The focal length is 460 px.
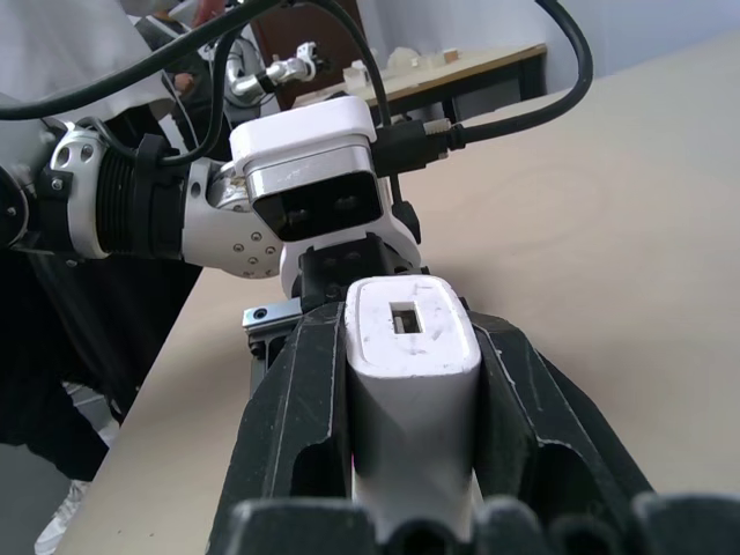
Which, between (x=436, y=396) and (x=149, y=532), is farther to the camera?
(x=149, y=532)

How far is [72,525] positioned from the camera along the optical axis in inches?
7.93

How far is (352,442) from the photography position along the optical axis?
77 mm

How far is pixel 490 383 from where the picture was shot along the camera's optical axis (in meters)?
0.070

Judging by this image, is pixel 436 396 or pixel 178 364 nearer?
pixel 436 396

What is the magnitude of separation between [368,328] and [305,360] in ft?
0.044

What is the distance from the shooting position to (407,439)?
0.074 m

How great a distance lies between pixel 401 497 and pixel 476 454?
0.64 inches

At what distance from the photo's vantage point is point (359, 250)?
0.190m

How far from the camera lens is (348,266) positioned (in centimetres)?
18.5

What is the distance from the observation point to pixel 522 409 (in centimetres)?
6.2

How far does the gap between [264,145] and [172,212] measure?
4.34 inches

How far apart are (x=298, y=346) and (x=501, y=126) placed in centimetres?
13.7

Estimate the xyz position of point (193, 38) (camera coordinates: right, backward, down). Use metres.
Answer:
(-0.057, -0.151, -0.080)

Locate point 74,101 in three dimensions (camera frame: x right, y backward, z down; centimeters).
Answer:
(-10.5, -16.4, -6.4)

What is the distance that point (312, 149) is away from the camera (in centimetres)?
14.3

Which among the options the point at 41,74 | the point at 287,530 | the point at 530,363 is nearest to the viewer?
the point at 287,530

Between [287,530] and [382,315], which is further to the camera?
[382,315]

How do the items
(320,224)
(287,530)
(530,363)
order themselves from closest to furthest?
(287,530) < (530,363) < (320,224)

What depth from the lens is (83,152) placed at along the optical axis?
0.710 feet

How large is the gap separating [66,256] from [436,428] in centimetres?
23.1

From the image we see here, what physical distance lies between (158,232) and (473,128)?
0.162 meters

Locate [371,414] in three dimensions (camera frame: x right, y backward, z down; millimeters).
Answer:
(1, -73, 22)
